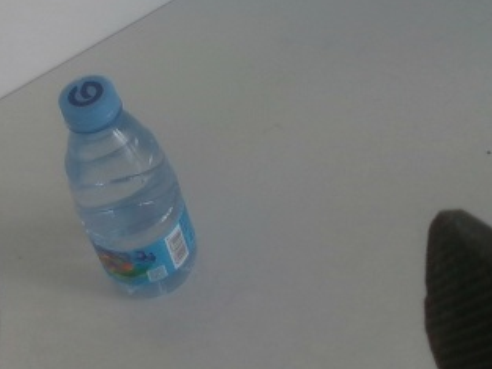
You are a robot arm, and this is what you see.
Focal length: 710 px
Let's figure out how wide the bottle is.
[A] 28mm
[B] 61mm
[B]
